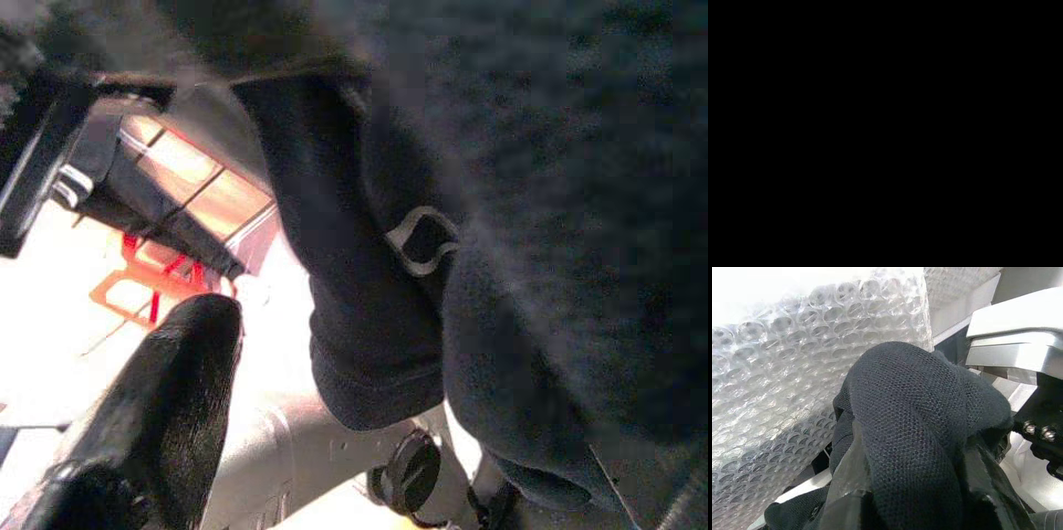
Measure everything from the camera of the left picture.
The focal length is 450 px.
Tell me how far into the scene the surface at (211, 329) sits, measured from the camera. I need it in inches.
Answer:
3.4 inches
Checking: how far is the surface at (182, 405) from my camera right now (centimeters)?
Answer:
6.8 centimeters
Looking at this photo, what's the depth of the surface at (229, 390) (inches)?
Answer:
3.5 inches
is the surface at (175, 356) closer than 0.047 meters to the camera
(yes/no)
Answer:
no
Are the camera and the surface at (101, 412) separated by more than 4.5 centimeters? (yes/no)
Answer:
yes
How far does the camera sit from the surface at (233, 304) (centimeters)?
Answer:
9.9 centimeters
